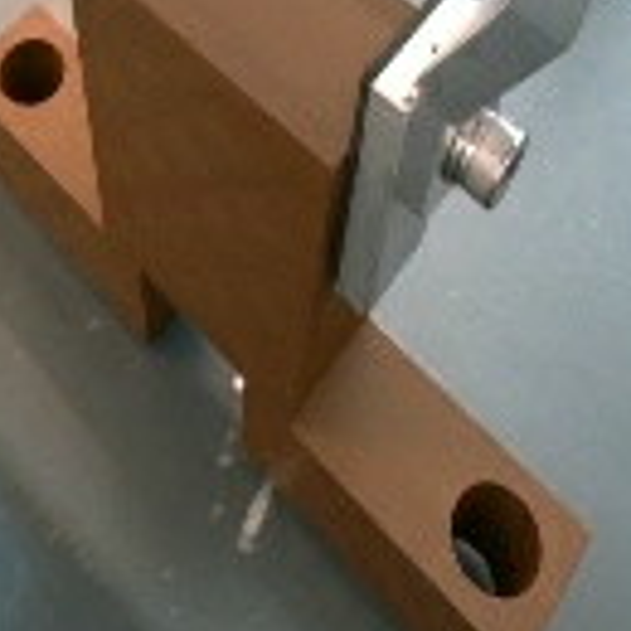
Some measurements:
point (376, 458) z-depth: 0.174 metres
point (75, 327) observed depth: 0.210 metres
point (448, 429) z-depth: 0.179 metres
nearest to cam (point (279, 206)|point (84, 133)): point (279, 206)
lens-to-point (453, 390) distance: 0.220 metres
